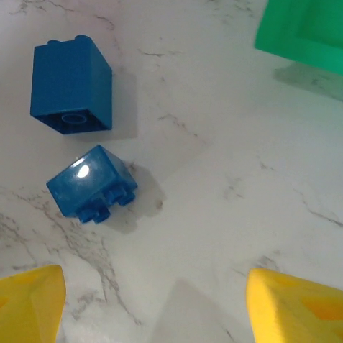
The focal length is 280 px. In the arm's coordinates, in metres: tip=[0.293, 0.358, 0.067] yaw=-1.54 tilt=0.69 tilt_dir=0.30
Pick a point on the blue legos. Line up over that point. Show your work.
Blue legos: pixel (71, 87)
Going straight down, the gripper lands at: (177, 267)
Offset right in the image: about -0.045 m
Offset up in the image: about 0.084 m
Image right, in the arm's axes = (cos(yaw), sin(yaw)) = (cos(-1.54), sin(-1.54)) = (0.031, -1.000)
Image up, in the arm's axes = (-sin(yaw), cos(yaw)) = (1.000, 0.031)
Move = offset right * image right + offset up * image up = -0.045 * (0.031, -1.000) + 0.084 * (1.000, 0.031) = (0.083, 0.048) m
Goal = tip + move = (0.293, 0.358) + (0.083, 0.048) = (0.376, 0.406) m
Length of the move = sqrt(0.083^2 + 0.048^2) = 0.096 m
Lined up before the move (within 0.02 m)? 0.096 >= 0.02, so no
